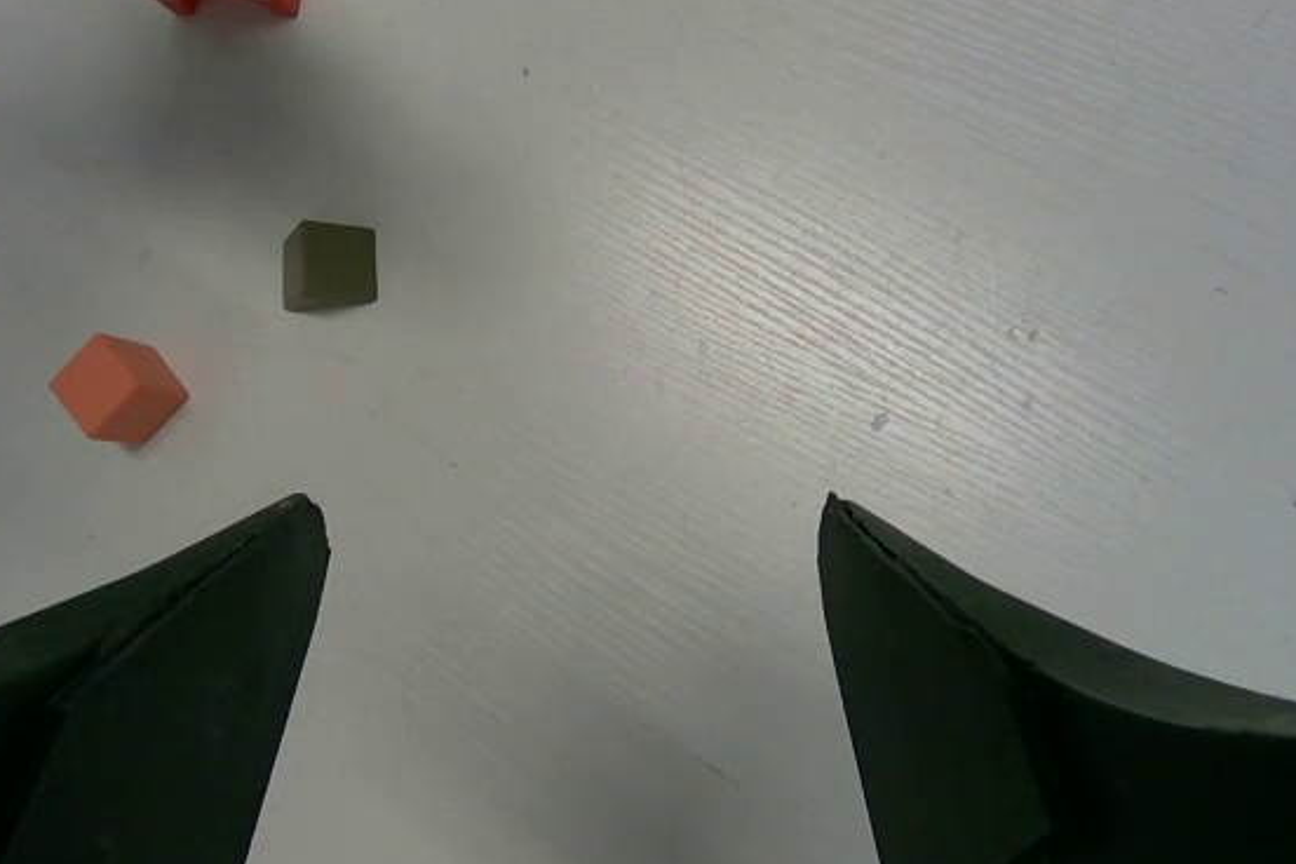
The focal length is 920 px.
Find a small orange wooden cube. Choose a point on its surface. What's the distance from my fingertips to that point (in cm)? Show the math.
Where the fingertips would meet: pixel (569, 520), depth ≈ 14.9 cm
Small orange wooden cube: pixel (120, 390), depth ≈ 34.0 cm
Ahead = object depth − fingertip depth = 34.0 − 14.9 = 19.1 cm
Right of the fingertips ≈ -17.5 cm
Down from the fingertips ≈ -2.7 cm
Straight-line distance = √(ahead² + right² + down²) = √(19.1² + (-17.5)² + (-2.7)²) = 26.0 cm
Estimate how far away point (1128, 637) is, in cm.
28.5
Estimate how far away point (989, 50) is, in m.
0.31
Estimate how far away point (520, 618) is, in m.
0.33
